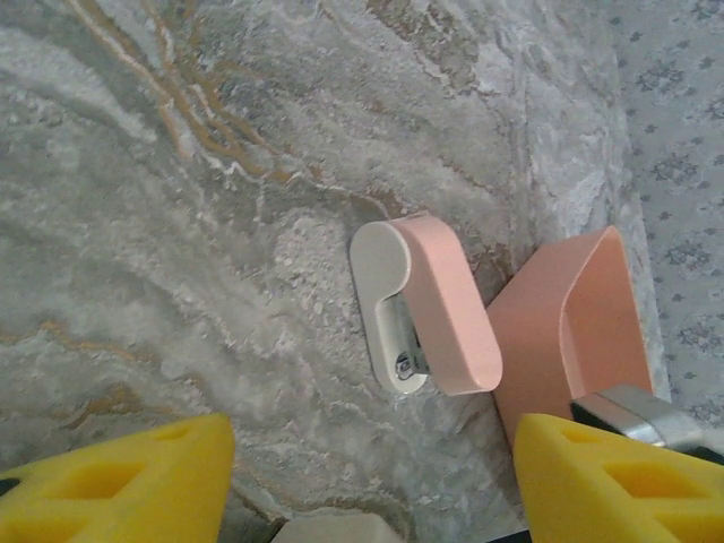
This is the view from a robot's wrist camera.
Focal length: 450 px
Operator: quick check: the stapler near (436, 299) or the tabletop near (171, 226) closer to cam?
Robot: the tabletop
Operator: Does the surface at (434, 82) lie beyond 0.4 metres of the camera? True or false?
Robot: false
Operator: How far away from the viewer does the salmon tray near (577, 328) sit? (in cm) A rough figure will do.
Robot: 32 centimetres
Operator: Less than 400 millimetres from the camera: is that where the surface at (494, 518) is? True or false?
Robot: true
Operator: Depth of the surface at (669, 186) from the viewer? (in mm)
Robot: 564 millimetres
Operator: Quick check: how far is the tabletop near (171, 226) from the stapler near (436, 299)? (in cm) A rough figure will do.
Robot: 8 centimetres
